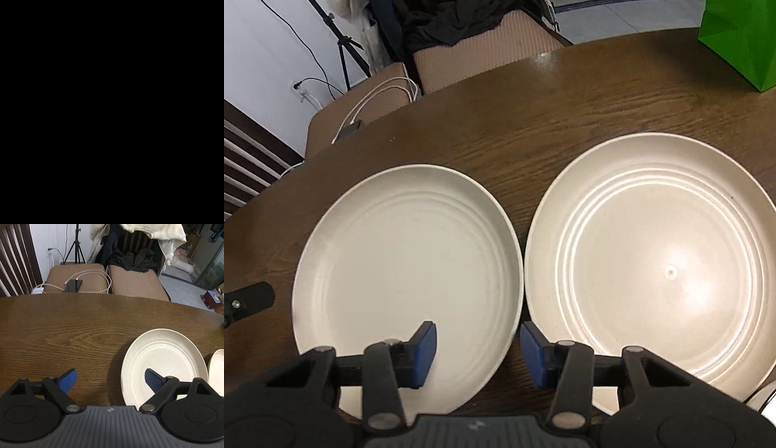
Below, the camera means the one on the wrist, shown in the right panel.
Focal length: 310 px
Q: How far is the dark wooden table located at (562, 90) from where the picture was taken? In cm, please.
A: Around 27.6 cm.
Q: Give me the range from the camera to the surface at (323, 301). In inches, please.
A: The surface at (323, 301) sits about 9.1 in away.
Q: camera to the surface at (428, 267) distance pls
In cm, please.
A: Roughly 22.8 cm from the viewpoint.
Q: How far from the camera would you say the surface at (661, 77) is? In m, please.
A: Its depth is about 0.262 m.
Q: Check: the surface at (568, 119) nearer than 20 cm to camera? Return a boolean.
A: False
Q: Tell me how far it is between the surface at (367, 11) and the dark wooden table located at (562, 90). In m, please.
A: Approximately 0.805 m.
